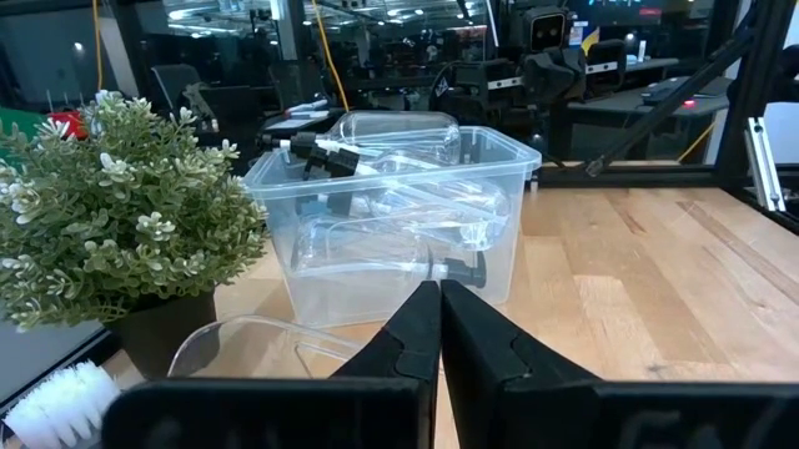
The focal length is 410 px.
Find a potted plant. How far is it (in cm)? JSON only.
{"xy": [131, 220], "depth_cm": 26.3}
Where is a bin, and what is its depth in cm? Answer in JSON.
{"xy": [387, 228], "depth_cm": 36.5}
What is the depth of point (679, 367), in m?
0.31
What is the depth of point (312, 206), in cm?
34.2
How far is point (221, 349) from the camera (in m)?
0.37
